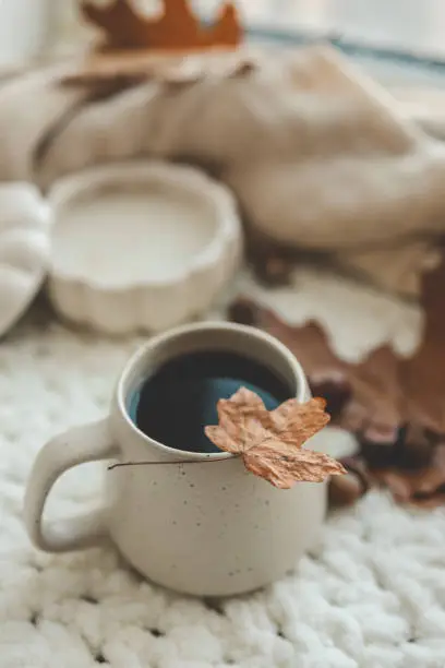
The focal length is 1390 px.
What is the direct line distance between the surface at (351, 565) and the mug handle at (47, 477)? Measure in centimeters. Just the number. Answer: 14.3
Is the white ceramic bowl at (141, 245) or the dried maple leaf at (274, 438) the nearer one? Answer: dried maple leaf
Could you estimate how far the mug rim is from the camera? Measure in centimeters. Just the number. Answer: 59.4
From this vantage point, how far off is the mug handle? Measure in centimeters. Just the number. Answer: 55.8
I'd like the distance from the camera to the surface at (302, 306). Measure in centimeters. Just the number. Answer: 73.4
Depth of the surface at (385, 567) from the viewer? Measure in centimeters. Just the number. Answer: 60.7
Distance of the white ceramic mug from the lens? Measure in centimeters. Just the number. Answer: 54.8
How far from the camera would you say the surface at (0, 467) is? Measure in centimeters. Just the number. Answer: 64.2
